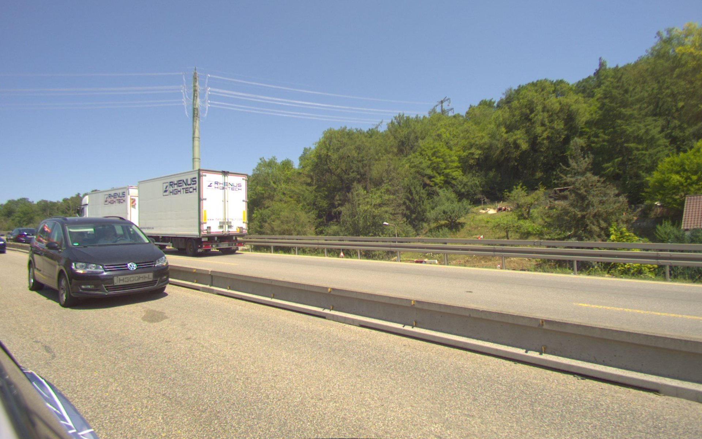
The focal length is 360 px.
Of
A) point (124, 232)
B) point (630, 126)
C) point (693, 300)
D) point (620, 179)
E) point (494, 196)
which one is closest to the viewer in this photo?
point (693, 300)

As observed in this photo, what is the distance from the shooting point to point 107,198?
24.6m

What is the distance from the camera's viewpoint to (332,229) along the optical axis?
61.4 m

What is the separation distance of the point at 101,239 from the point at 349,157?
71596 mm

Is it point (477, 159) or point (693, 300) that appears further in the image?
point (477, 159)

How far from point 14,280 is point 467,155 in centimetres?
7284

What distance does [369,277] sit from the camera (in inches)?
395

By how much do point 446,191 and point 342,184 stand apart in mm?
21638

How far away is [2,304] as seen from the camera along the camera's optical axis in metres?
7.19

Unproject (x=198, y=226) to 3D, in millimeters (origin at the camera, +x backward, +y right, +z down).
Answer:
(-16795, -6784, 350)

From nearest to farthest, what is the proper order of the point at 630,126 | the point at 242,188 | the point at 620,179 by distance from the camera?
the point at 242,188
the point at 630,126
the point at 620,179

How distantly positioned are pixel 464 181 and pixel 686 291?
65.6 meters

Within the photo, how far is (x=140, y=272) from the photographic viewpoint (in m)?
7.79

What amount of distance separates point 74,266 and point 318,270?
6311 mm

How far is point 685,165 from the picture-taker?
125ft

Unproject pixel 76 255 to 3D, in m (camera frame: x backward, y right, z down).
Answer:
(-7.43, -5.47, 0.73)

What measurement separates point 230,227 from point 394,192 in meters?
45.6

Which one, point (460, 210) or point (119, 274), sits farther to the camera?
point (460, 210)

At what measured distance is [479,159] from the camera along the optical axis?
73898 millimetres

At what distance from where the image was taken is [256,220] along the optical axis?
1775 centimetres

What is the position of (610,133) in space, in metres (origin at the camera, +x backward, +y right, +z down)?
(-46.64, 33.80, -10.57)

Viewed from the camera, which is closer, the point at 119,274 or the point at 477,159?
the point at 119,274

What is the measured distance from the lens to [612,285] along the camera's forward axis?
830 cm
